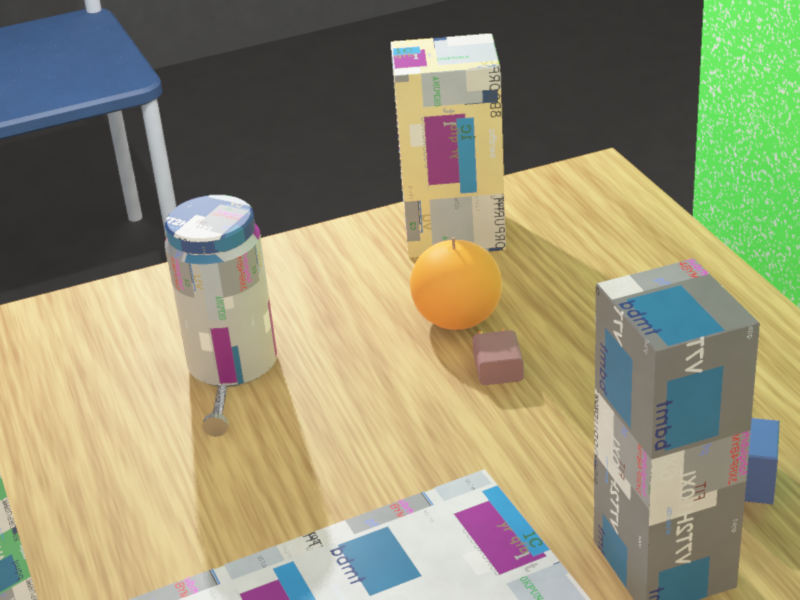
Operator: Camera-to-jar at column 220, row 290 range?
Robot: about 42.4 in
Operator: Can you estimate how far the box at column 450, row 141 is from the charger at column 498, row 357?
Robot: about 8.3 in
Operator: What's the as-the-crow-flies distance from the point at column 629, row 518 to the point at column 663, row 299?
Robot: about 5.9 in
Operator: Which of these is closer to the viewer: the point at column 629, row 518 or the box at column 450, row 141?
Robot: the point at column 629, row 518
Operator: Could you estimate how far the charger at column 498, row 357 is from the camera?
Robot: about 43.5 in
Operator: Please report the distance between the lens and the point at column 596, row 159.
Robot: about 55.2 in
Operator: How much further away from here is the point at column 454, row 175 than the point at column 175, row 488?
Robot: about 7.6 in
